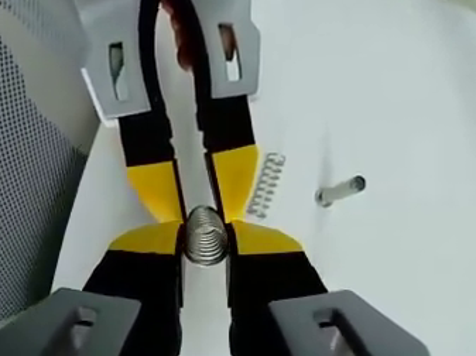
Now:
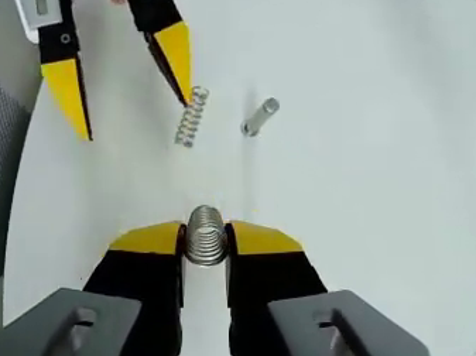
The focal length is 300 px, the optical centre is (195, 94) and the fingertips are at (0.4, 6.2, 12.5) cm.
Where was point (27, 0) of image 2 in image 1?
[98, 74]
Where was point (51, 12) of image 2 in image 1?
[135, 95]
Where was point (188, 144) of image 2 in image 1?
[263, 215]
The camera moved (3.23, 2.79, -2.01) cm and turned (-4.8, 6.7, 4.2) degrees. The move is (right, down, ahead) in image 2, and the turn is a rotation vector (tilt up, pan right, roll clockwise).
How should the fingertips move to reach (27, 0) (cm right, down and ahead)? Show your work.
Match in image 1: (98, 74)
Lens distortion: too large to triangulate
Depth ≈ 14.7 cm
Right of the camera ≈ -9.7 cm
Down from the camera ≈ -5.4 cm
From the fingertips = (right, down, depth) - fingertips = (-9.7, -5.4, 14.7) - (0.4, 6.2, 12.5) = (-10.1, -11.6, 2.2) cm
Between the fingers? no
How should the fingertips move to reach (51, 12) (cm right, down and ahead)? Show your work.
Match in image 1: (135, 95)
Lens distortion: too large to triangulate
Depth ≈ 15.2 cm
Right of the camera ≈ -8.2 cm
Down from the camera ≈ -4.7 cm
From the fingertips = (right, down, depth) - fingertips = (-8.2, -4.7, 15.2) - (0.4, 6.2, 12.5) = (-8.6, -10.9, 2.7) cm
Between the fingers? no
